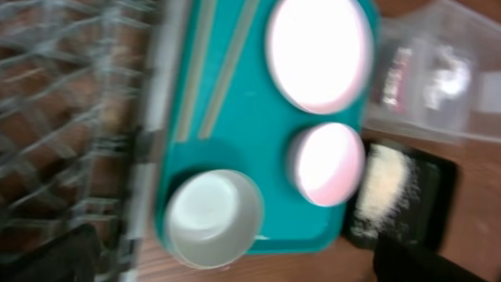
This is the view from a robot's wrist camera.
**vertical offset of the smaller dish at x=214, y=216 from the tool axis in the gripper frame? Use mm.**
Down 198 millimetres.

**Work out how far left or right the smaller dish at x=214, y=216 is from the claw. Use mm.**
Left 32 millimetres.

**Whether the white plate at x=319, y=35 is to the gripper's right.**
Yes.

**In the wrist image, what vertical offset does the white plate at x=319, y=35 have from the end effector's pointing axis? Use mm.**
Up 12 millimetres.

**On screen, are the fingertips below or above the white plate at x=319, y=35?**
Below.

